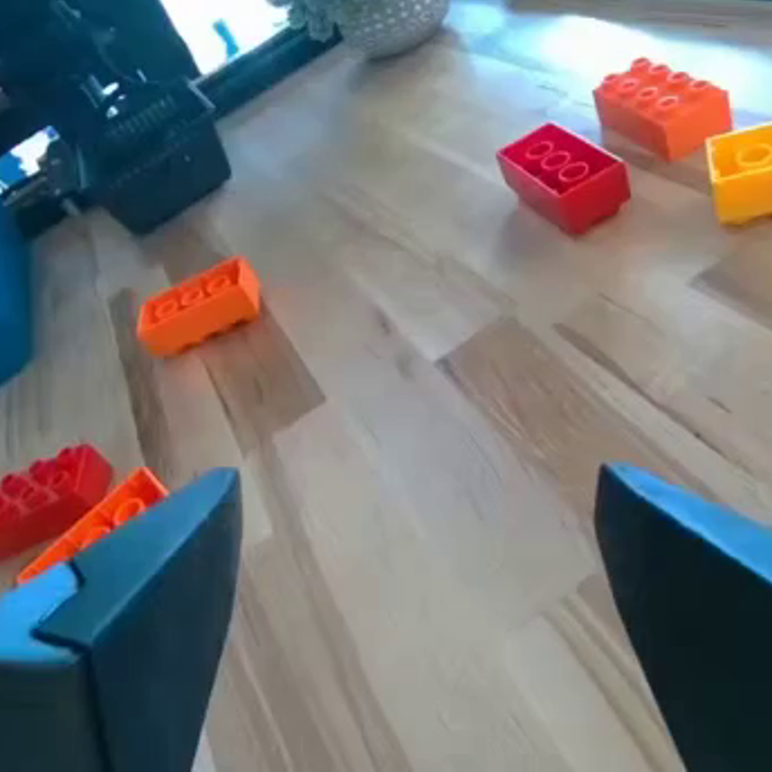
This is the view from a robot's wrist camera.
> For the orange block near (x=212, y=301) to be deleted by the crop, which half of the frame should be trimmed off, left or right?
left
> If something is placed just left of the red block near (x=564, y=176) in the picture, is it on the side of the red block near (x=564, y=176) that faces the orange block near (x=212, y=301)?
yes
